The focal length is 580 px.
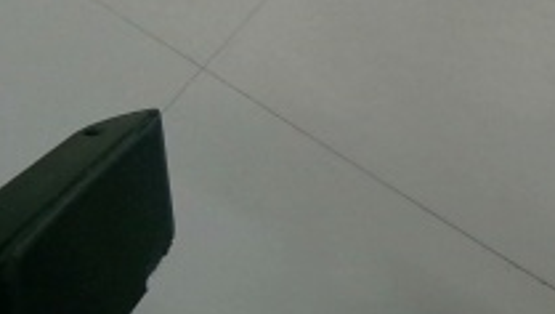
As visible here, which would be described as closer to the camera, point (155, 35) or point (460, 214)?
point (460, 214)

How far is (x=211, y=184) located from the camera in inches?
7.59

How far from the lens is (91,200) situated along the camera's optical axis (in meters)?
0.079

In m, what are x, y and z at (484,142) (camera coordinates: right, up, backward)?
(0.067, 0.004, -0.180)

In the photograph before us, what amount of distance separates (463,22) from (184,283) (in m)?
0.126

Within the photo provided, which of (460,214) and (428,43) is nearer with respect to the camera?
(460,214)

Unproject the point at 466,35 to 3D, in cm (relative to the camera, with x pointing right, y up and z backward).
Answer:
(6.6, 4.3, -19.4)

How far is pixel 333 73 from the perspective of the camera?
0.652 feet

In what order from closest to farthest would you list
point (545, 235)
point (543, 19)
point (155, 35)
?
point (545, 235) → point (543, 19) → point (155, 35)

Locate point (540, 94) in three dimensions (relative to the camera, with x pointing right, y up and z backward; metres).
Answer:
(0.088, 0.020, -0.181)

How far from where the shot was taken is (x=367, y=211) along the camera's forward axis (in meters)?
0.180

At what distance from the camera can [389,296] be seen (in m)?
0.170

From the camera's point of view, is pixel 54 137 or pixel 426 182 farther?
pixel 54 137

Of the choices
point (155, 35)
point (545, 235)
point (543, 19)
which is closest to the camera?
point (545, 235)

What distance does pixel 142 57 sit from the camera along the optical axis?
0.215m

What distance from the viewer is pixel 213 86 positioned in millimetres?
206

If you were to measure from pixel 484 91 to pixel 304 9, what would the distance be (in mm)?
72

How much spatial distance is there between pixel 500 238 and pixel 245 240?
0.254 feet

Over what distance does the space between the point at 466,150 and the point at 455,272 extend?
39 millimetres

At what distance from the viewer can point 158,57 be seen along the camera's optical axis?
214 millimetres

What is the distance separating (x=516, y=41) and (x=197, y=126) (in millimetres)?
114

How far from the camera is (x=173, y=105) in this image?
20.6cm

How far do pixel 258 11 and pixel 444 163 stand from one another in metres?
0.088
